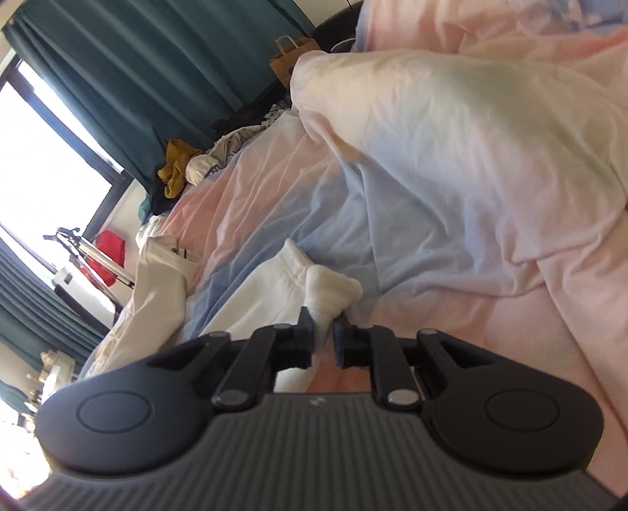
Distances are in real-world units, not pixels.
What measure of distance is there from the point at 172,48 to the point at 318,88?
1.437m

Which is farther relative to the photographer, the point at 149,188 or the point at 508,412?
the point at 149,188

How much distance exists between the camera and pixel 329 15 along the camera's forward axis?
4.459ft

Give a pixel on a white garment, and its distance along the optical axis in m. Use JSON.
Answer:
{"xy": [164, 271], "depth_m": 0.515}

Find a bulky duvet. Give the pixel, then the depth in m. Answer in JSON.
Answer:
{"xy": [471, 117], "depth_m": 0.189}

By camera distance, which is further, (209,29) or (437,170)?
(209,29)

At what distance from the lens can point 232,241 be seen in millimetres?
456

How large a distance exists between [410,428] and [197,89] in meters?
1.803

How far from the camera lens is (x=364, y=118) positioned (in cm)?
33.9

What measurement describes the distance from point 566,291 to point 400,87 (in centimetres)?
24.2

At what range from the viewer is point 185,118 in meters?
1.439

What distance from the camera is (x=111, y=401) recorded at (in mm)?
46

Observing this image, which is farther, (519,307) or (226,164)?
(226,164)

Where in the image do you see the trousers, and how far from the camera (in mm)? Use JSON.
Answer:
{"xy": [329, 289], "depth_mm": 125}

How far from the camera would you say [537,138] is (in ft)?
0.487

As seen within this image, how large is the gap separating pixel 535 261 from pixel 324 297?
0.144 meters

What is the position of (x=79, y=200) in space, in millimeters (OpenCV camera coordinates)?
(-1600, -294, 1448)

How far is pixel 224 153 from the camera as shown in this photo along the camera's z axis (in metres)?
1.154

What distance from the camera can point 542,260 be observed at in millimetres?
145

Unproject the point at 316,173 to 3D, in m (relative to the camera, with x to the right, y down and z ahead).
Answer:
(-0.004, -0.110, 0.444)
